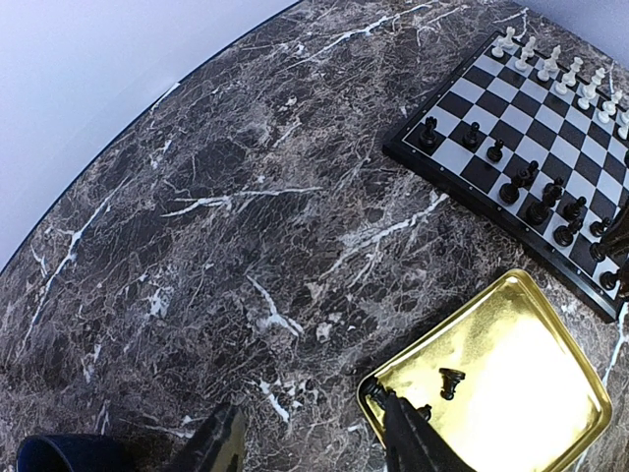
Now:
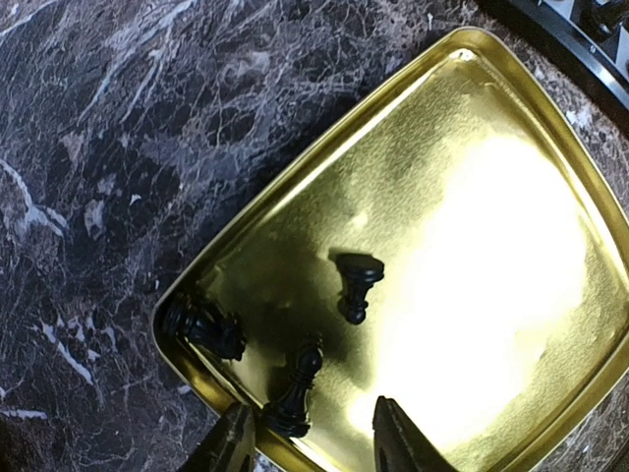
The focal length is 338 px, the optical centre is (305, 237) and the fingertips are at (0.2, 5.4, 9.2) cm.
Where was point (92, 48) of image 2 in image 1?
[330, 238]
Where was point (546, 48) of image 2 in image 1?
[554, 273]
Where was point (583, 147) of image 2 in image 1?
[564, 325]
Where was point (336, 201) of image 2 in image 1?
[447, 345]
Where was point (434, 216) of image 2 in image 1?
[489, 356]
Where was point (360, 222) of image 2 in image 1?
[455, 355]
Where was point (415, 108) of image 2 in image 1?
[486, 306]
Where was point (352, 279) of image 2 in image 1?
[450, 379]
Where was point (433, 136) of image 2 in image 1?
[492, 319]
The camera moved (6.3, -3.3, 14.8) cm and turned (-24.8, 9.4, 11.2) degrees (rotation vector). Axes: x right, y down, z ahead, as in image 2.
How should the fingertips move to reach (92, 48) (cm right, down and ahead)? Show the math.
In image 1: (330, 238)
Lens distortion: too large to triangulate
Depth ≈ 12.0 cm
Right of the camera ≈ -10.1 cm
Down from the camera ≈ -8.9 cm
Offset = (right, down, depth) - fingertips = (-10.1, -8.9, 12.0) - (0.2, 5.4, 9.2) = (-10.3, -14.3, 2.8) cm
If I closed now, would that point be between the fingertips? no
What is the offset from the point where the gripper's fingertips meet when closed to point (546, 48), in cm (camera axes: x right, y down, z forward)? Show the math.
In image 1: (554, 273)
Lens distortion: too large to triangulate
Depth ≈ 10.7 cm
Right of the camera ≈ 10.7 cm
Down from the camera ≈ -8.4 cm
Offset = (right, down, depth) - fingertips = (10.7, -8.4, 10.7) - (0.2, 5.4, 9.2) = (10.5, -13.8, 1.5) cm
If I closed now, would that point be between the fingertips? no
